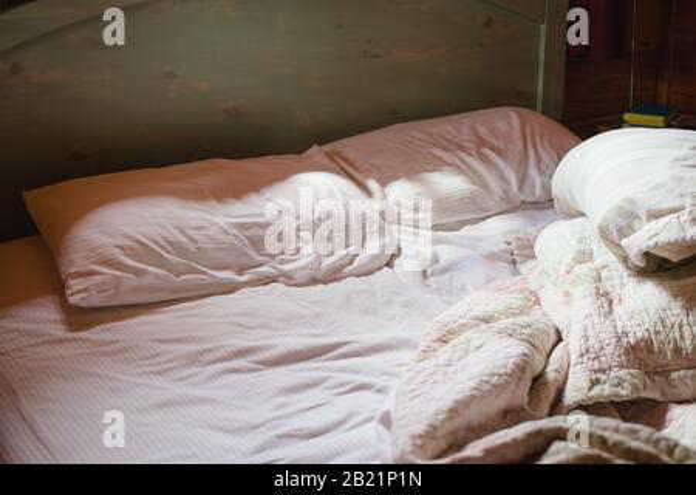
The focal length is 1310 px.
The overall length of the pillow at pixel [201, 229] works out to 2.1 ft.
